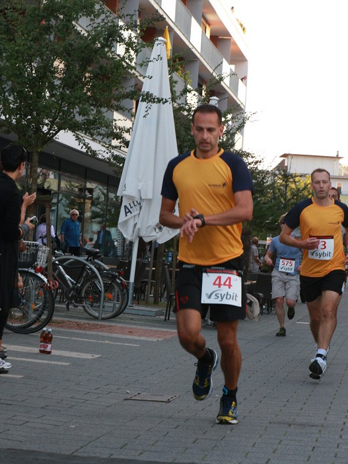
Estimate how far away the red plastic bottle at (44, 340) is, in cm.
1030.5
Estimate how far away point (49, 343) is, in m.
10.289
